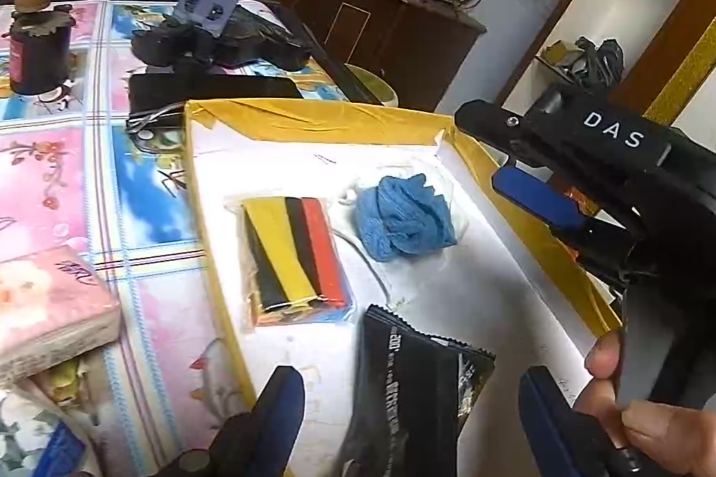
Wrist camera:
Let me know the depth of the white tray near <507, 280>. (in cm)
~31.5 cm
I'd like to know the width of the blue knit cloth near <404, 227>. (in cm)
~5.8 cm
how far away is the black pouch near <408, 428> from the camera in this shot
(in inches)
~6.4 in
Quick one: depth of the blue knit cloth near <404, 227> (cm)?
~24.7 cm
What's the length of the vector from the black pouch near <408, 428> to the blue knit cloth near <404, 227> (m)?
~0.119 m
